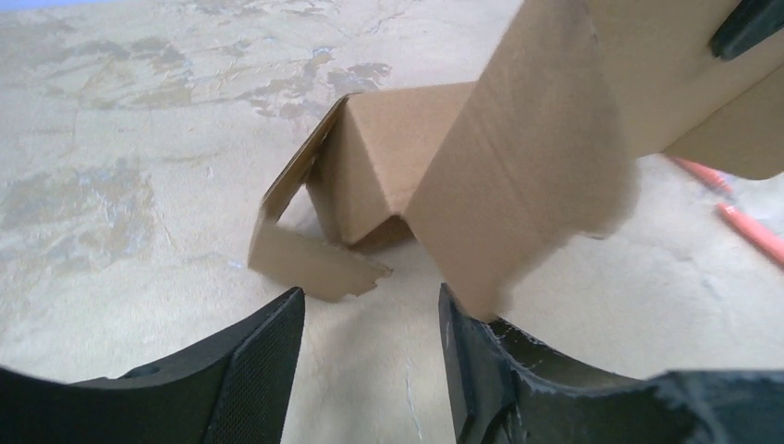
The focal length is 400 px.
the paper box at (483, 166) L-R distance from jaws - right 29 mm
